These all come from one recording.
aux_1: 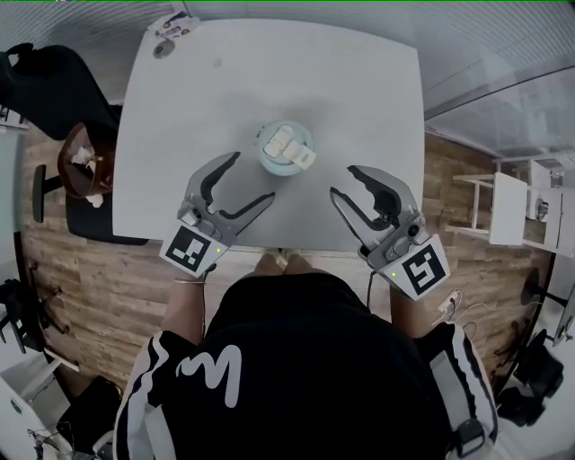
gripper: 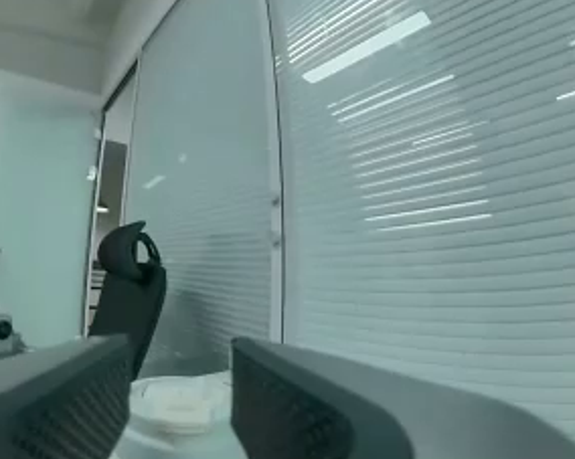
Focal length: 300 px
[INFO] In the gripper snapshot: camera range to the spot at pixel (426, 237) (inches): 21
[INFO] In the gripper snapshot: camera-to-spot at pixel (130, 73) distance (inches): 73
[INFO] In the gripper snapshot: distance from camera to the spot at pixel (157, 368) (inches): 42
